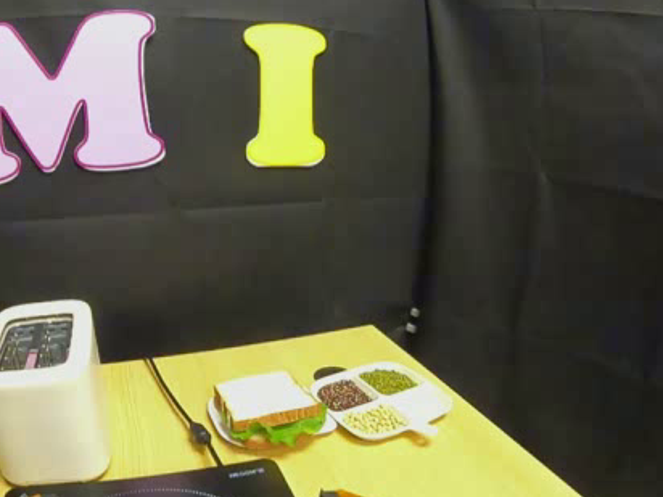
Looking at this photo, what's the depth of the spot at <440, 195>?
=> 113.3 centimetres
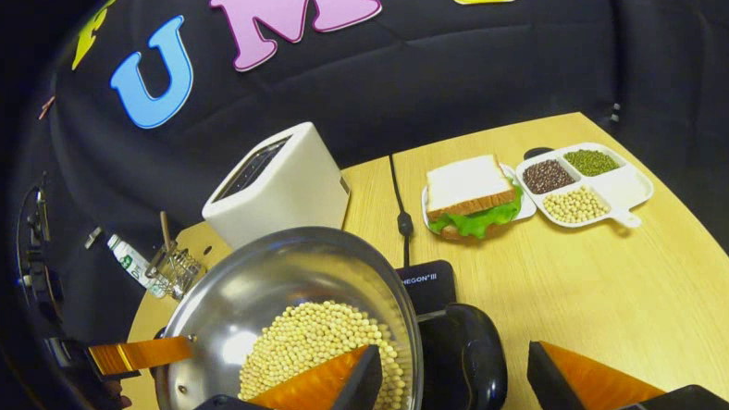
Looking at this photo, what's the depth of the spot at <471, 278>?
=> 27.9 centimetres
